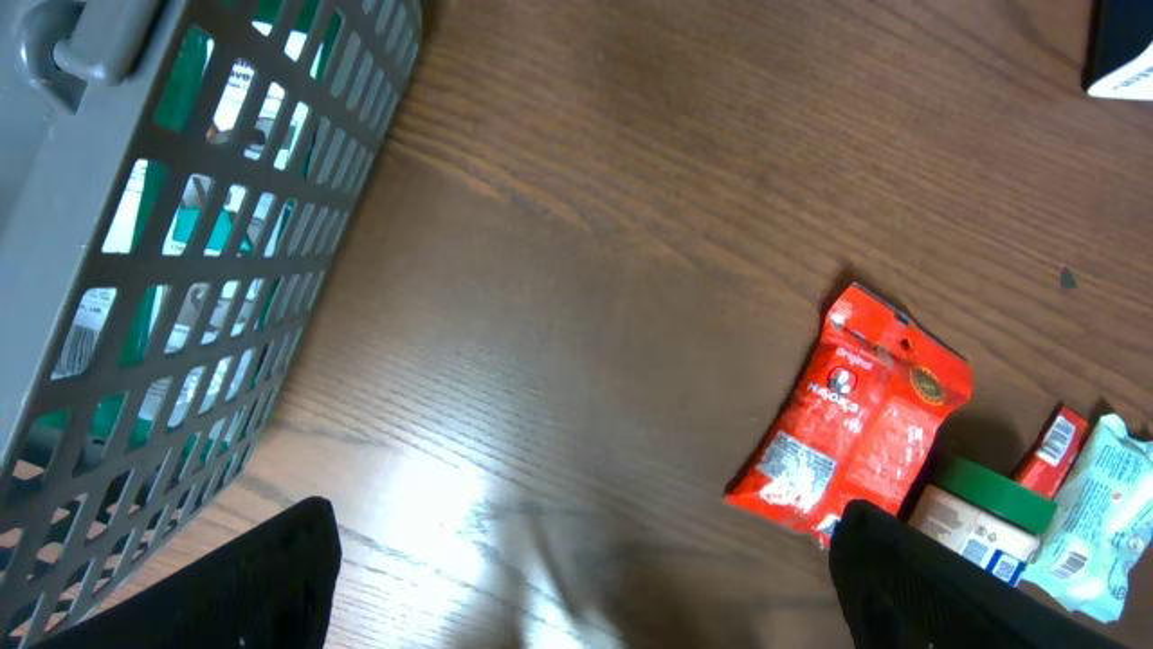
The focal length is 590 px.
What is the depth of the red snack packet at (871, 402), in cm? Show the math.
Actual size: about 15.7 cm
Edges: (801, 530), (914, 325)
Apparent size = sqrt((914 - 801)^2 + (530 - 325)^2) = 234 px
Distance from the camera = focal length * actual size / apparent size = 590 * 15.7 / 234 = 39.6 cm
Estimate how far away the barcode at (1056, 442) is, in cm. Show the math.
Actual size: about 3.1 cm
Edges: (1047, 460), (1067, 422)
Apparent size = sqrt((1067 - 1047)^2 + (460 - 422)^2) = 43 px
Distance from the camera = focal length * actual size / apparent size = 590 * 3.1 / 43 = 42.5 cm
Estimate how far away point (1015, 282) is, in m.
0.406
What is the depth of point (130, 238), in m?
0.166
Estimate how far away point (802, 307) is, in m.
0.401
